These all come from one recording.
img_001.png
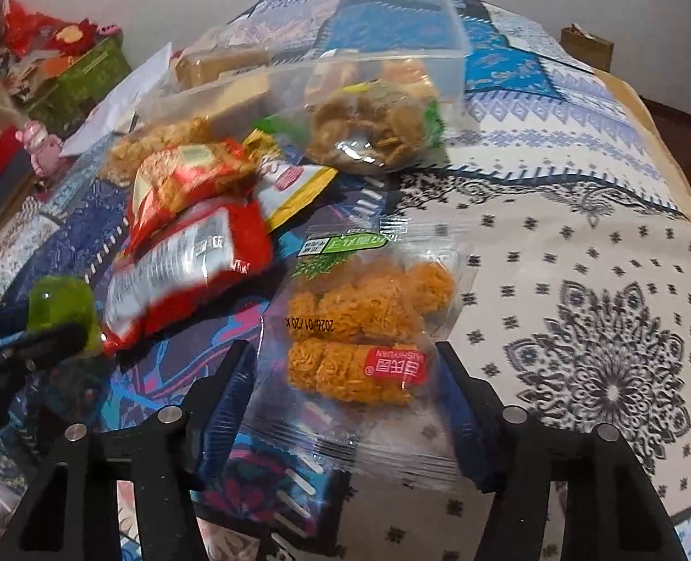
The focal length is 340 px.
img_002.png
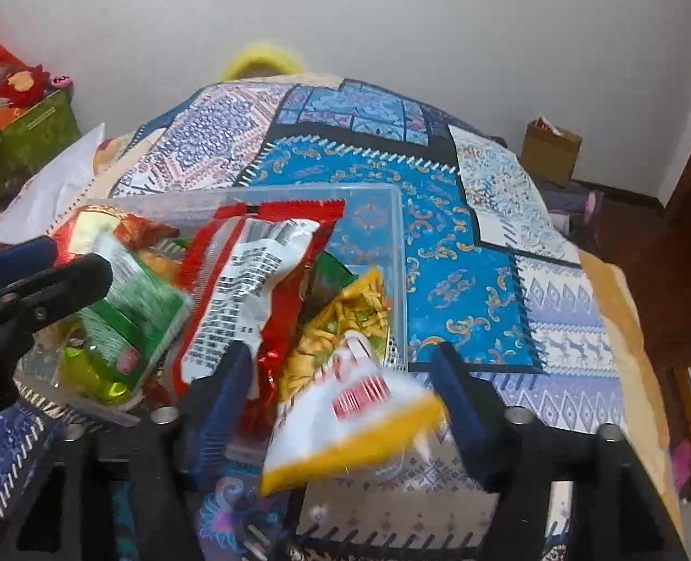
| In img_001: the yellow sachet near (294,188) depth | 0.185 meters |
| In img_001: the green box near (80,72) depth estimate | 0.937 meters |
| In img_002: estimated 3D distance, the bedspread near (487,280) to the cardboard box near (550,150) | 1.012 meters |
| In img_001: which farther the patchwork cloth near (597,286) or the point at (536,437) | the patchwork cloth near (597,286) |
